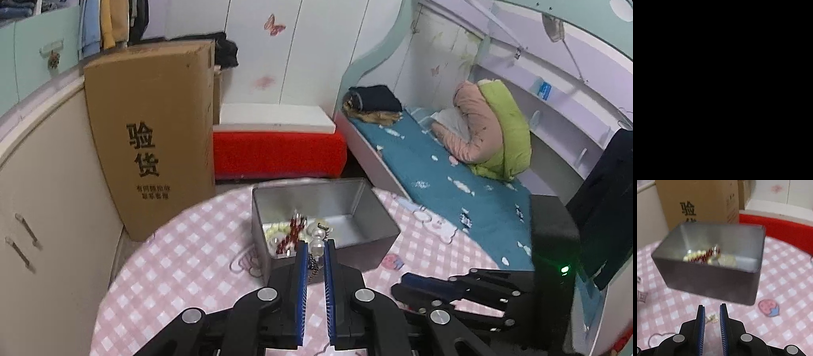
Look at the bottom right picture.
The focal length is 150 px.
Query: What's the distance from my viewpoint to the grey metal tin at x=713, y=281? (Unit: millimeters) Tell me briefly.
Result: The distance between the lens and the grey metal tin at x=713, y=281 is 179mm.
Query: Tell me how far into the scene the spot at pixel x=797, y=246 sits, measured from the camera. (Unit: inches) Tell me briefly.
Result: The camera sees the spot at pixel x=797, y=246 at a depth of 46.2in.
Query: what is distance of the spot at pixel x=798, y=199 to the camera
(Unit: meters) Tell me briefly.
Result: The depth of the spot at pixel x=798, y=199 is 1.201m.
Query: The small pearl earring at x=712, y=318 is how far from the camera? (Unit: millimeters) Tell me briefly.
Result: Looking through the camera, the small pearl earring at x=712, y=318 is about 187mm away.
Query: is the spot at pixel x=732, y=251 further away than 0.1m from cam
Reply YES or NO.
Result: YES
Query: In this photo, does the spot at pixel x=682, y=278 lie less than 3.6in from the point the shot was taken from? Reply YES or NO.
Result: NO
